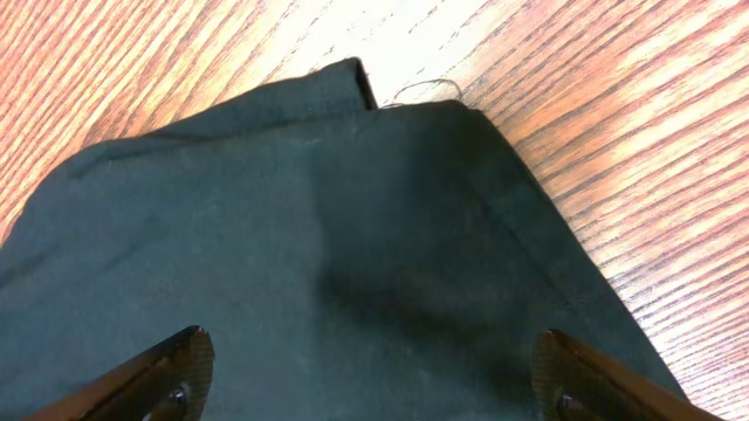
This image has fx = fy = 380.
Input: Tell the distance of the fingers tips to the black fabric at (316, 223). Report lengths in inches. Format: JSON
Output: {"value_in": 3.2}
